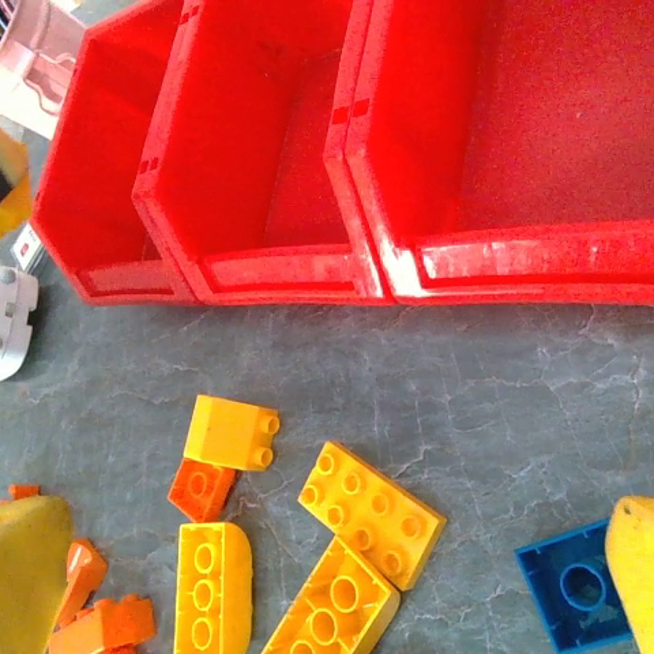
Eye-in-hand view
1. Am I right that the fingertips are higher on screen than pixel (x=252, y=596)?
Yes.
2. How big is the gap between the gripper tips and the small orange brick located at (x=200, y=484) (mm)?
214 millimeters.
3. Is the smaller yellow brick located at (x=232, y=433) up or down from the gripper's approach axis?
Down.
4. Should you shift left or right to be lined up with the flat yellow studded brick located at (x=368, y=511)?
Right.
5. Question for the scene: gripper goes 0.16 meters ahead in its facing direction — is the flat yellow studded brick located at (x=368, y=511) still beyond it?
No.
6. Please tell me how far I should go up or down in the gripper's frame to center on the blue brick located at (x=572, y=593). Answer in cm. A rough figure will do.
8 centimeters down.
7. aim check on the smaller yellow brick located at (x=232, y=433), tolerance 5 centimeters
No.
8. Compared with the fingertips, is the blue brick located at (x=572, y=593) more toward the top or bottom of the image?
Bottom.
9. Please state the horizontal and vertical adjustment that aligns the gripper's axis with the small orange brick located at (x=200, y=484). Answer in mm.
75 millimeters to the left, 132 millimeters down.
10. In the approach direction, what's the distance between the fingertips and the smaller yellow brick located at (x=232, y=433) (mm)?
143 millimeters.
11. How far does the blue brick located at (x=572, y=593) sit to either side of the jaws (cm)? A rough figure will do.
7 centimeters to the right.
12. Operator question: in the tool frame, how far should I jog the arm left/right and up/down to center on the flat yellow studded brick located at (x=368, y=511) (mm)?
12 millimeters to the right, 97 millimeters down.
